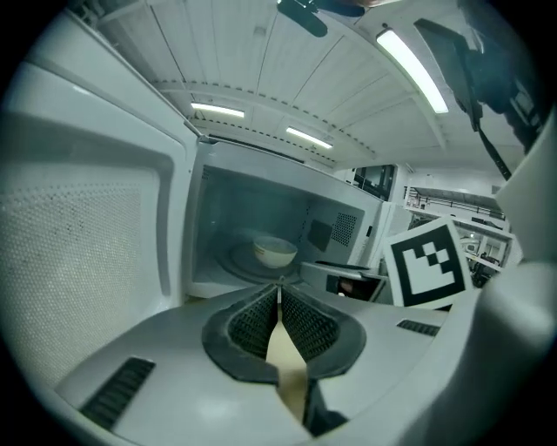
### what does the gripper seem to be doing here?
it looks like it's putting a bowl into the microwave or taking one out.

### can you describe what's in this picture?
a wide-angle view from a gripper facing an open microwave with a light-colored bowl inside, with a black and white marker on the right and lit ceiling lights above.

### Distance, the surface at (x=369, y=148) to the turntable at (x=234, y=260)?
Approximately 13.3 ft

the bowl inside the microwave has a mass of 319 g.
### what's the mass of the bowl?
the bowl's mass is 319 g.

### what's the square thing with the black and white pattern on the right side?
it's a printed fiducial marker, like an aruco tag.

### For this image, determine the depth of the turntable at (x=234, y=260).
Approximately 0.9 ft

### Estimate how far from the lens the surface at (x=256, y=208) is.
Approximately 1.4 ft

